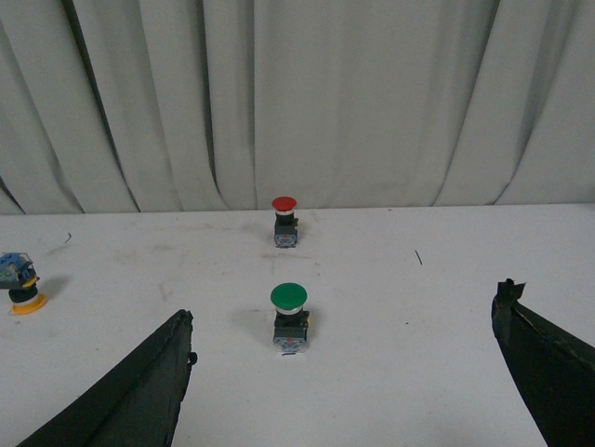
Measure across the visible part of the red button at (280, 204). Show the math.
Actual span: about 3.7 cm
Edge pixels: (271, 204), (296, 204)
Span in pixels = 296 - 271 = 25 px
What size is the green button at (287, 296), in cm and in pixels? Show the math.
Actual span: about 3.7 cm
Edge pixels: (271, 296), (306, 296)
Span in pixels = 306 - 271 = 35 px
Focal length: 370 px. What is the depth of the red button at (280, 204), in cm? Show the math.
Distance from the camera = focal length * actual span / span in pixels = 370 * 3.7 / 25 = 54.8 cm
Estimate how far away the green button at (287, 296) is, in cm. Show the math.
Distance from the camera = focal length * actual span / span in pixels = 370 * 3.7 / 35 = 39.1 cm
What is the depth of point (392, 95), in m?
0.576
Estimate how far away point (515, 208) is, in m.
0.695
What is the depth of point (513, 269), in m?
0.537
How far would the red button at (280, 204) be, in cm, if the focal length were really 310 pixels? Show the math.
Distance from the camera = focal length * actual span / span in pixels = 310 * 3.7 / 25 = 45.9 cm
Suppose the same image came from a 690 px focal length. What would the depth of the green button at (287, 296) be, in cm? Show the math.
Distance from the camera = focal length * actual span / span in pixels = 690 * 3.7 / 35 = 72.9 cm
